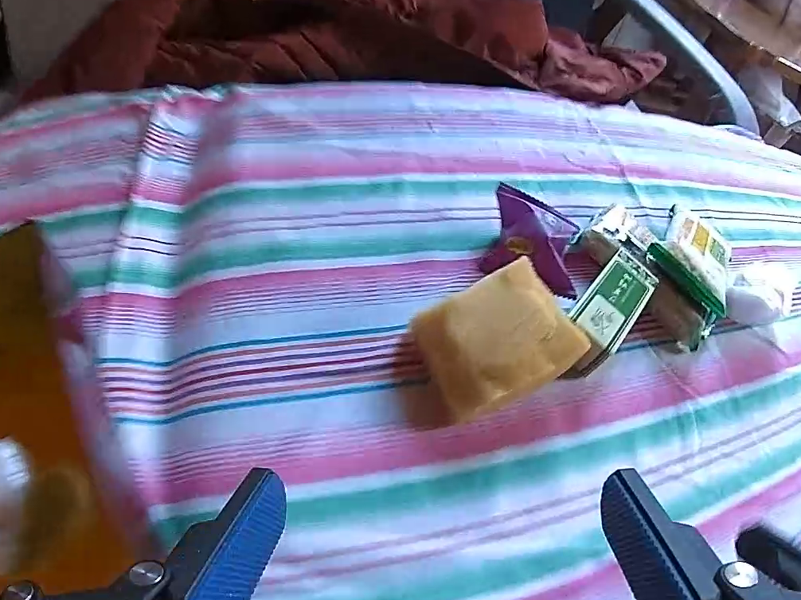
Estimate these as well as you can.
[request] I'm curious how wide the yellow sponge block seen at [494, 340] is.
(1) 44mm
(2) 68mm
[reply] 2
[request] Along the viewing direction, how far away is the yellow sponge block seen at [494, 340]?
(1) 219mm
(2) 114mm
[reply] 1
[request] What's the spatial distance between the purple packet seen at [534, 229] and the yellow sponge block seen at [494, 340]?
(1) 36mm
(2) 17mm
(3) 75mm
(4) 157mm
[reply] 3
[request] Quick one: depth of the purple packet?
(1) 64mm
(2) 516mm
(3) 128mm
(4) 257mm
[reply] 4
